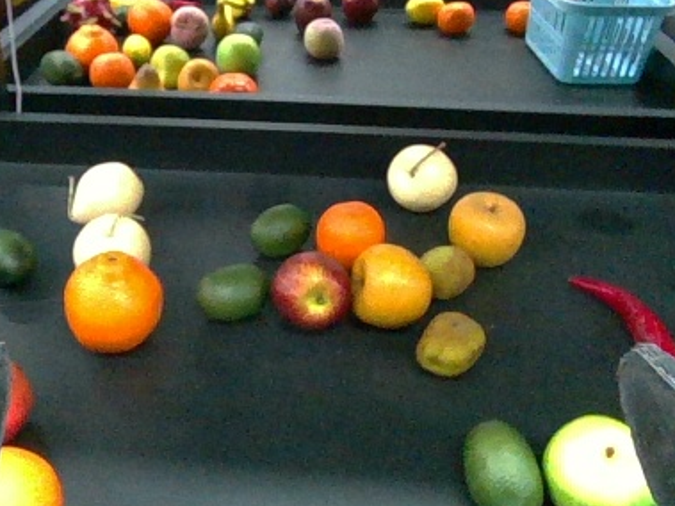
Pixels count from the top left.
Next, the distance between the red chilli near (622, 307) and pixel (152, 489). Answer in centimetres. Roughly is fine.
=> 51
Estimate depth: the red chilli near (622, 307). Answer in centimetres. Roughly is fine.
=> 79
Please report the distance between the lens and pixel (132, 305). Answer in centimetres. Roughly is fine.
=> 67
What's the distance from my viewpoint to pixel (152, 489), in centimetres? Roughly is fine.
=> 58
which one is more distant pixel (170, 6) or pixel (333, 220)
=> pixel (170, 6)
